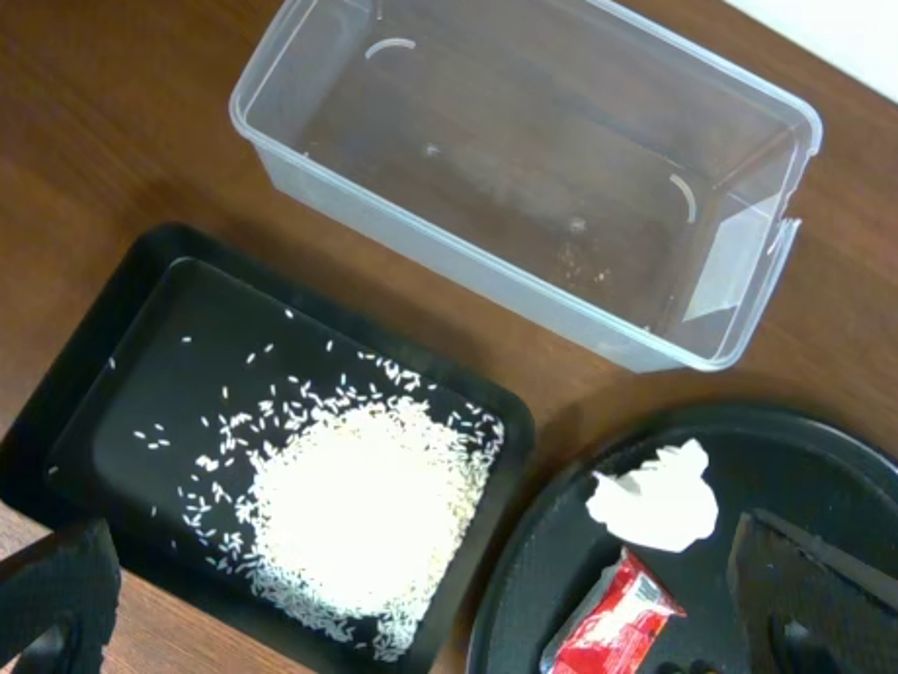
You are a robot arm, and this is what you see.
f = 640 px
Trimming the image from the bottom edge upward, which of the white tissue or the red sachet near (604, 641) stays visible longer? the white tissue
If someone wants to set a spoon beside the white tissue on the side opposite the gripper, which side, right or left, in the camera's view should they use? right
